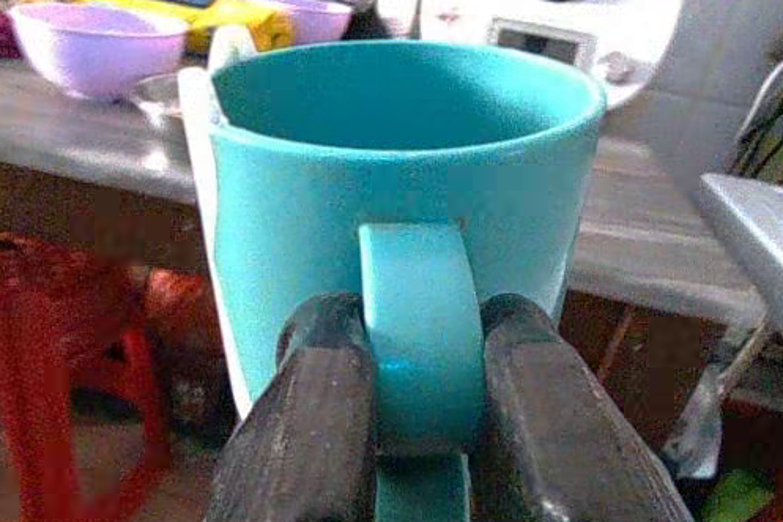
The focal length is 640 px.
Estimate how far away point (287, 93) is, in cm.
15.3
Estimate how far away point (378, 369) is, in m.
0.077
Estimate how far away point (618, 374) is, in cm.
45.5
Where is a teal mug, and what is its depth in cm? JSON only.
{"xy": [407, 174], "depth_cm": 8.7}
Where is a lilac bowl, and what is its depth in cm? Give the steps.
Pixel: (89, 48)
Edge pixels: (22, 51), (181, 51)
Size in pixels = 181 - 22 = 159 px
True size ≈ 13.2 cm
Depth = focal length · true size / size in pixels = 640 · 13.2 / 159 = 53.1 cm
